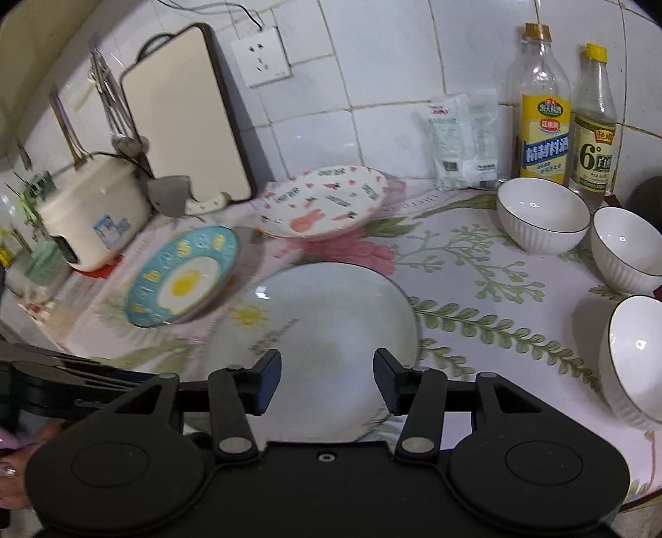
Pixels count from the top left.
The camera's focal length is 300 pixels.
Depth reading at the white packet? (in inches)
Roughly 14.3 inches.
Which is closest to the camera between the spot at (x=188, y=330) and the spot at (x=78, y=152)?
The spot at (x=188, y=330).
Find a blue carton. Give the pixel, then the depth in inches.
I can't answer that: there isn't a blue carton in the photo.
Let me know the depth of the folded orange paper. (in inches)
I don't see the folded orange paper anywhere in the frame.
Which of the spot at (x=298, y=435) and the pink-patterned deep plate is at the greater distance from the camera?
The pink-patterned deep plate.
